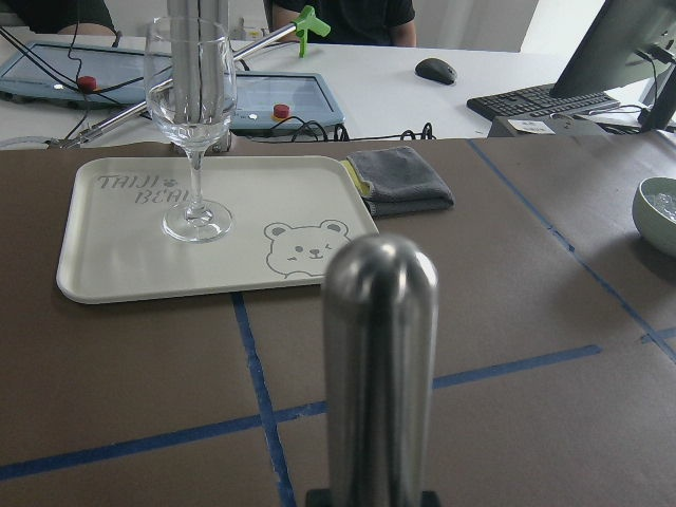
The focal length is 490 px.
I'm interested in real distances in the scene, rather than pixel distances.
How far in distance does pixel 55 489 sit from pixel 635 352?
0.492 m

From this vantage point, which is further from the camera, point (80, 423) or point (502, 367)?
point (502, 367)

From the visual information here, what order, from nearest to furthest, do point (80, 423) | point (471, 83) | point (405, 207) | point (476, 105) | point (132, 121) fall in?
point (80, 423) < point (405, 207) < point (132, 121) < point (476, 105) < point (471, 83)

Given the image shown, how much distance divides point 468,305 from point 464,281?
35 mm

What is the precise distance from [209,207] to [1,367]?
0.795ft

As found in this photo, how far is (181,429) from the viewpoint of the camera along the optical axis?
0.346m

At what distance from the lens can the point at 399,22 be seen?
154.9 cm

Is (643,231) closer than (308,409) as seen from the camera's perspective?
No

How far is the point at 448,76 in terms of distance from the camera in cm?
121.6

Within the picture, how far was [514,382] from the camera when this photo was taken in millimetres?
421

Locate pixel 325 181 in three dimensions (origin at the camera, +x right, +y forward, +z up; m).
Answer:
(-0.016, 0.608, 0.093)

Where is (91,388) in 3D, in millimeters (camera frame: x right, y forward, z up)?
(-181, 359, -96)

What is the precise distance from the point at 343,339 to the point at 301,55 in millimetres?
1224

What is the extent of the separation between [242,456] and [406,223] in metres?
0.327

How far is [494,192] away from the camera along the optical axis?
654 mm

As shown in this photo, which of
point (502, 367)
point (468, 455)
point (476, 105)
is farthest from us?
point (476, 105)

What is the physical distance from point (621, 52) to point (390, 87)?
473 millimetres

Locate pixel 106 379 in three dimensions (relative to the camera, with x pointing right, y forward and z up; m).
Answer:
(-0.173, 0.366, -0.092)

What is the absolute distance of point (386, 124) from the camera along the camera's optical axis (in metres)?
1.001

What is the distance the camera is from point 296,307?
1.467 ft

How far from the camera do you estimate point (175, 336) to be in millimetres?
403

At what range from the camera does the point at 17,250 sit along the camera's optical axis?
1.470 ft

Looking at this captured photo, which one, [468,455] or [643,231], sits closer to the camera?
[468,455]
